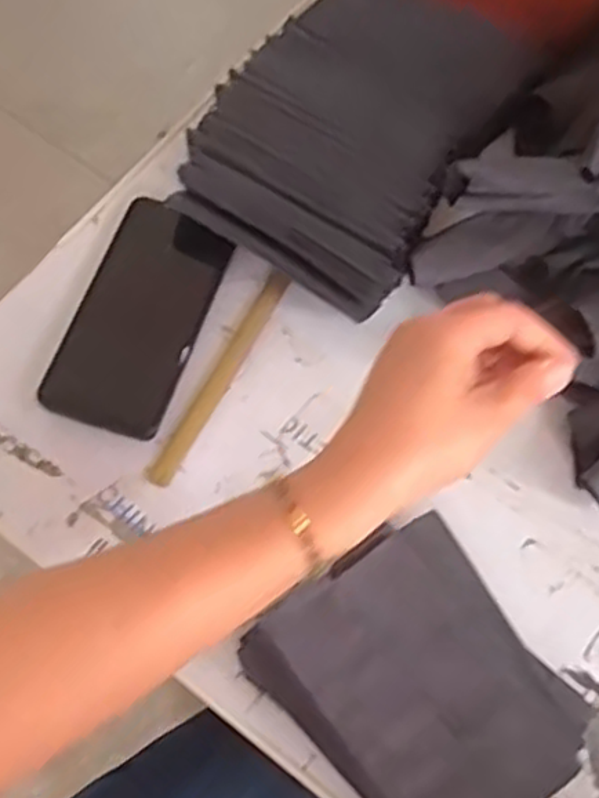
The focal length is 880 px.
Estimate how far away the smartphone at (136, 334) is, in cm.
57.1
